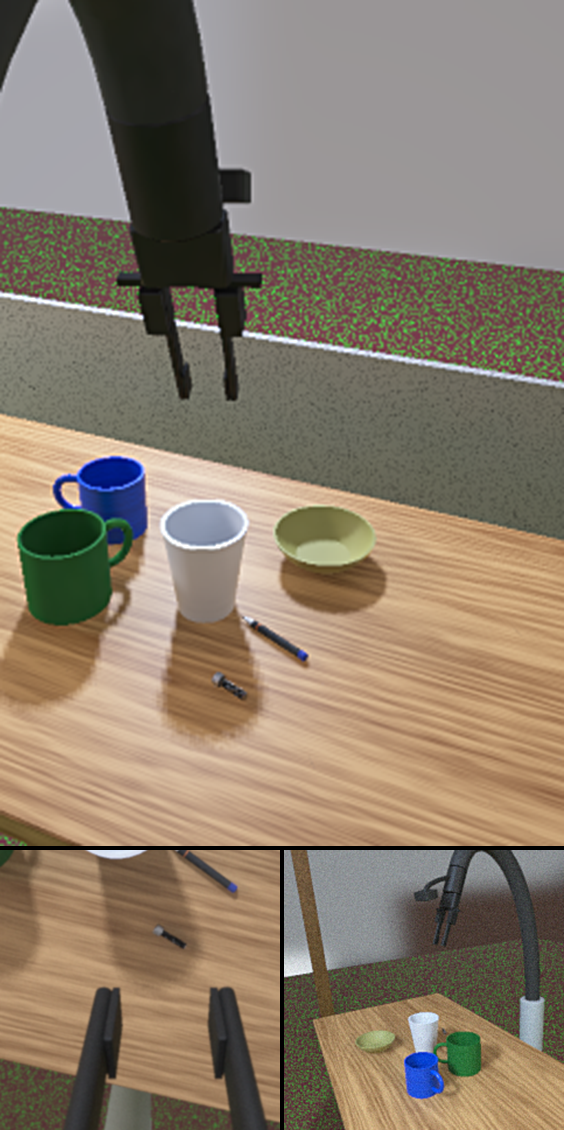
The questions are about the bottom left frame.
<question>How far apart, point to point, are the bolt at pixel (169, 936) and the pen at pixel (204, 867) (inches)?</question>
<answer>3.1 inches</answer>
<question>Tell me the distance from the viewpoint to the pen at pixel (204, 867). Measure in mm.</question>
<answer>402 millimetres</answer>
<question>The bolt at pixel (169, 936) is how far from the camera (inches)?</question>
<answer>16.5 inches</answer>
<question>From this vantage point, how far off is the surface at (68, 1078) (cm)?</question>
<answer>121.0 centimetres</answer>
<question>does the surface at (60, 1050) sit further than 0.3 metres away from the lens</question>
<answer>yes</answer>
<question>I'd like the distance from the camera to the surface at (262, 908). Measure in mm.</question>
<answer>419 millimetres</answer>
